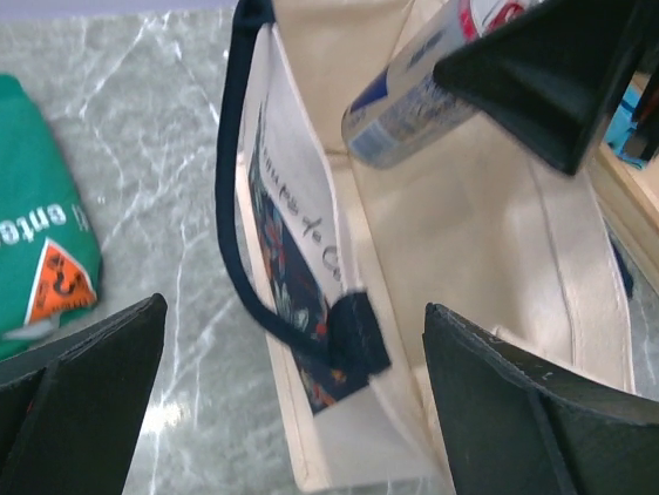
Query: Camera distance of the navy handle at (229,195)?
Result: approx. 33.1 centimetres
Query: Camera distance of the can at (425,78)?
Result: approx. 22.5 centimetres
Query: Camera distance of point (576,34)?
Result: approx. 15.6 centimetres
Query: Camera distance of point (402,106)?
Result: approx. 24.5 centimetres
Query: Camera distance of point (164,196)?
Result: approx. 47.5 centimetres
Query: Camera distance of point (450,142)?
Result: approx. 35.7 centimetres
